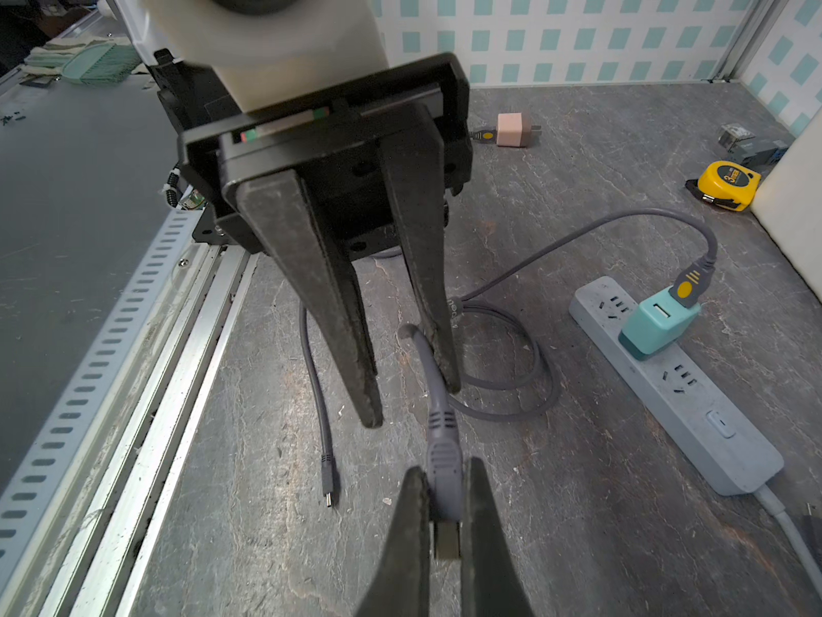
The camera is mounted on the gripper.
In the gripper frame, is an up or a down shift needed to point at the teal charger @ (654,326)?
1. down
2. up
1
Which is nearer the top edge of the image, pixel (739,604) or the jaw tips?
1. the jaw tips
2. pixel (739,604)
1
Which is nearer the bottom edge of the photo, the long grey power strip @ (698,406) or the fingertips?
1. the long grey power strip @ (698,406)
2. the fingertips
2
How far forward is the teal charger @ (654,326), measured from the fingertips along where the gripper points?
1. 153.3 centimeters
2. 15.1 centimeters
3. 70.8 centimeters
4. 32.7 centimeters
2
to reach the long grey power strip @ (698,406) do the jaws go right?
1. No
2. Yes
2
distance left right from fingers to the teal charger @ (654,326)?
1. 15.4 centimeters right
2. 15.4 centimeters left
1
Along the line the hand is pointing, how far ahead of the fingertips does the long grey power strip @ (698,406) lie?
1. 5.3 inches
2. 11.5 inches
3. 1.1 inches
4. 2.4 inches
1
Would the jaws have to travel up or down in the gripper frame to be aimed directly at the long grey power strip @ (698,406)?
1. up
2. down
2
